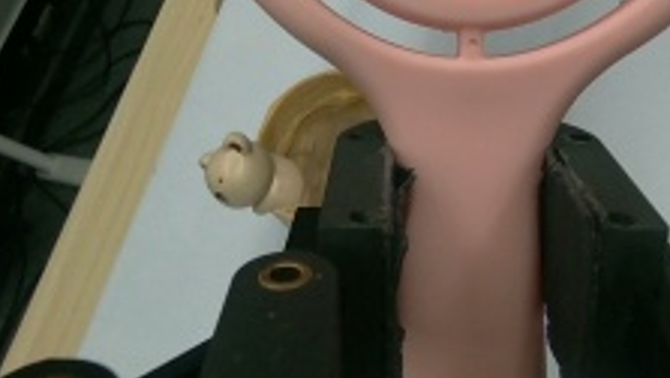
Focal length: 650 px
What's the distance from my viewpoint to the point at column 73, row 34?
(A) 1.394 m (B) 1.966 m
B
depth from camera for the point at column 199, row 337
(A) 0.364 m (B) 0.171 m
A
Kindly provide the distance between the point at column 73, row 34 and the point at column 223, row 73.
(A) 1.726 m (B) 1.002 m
A
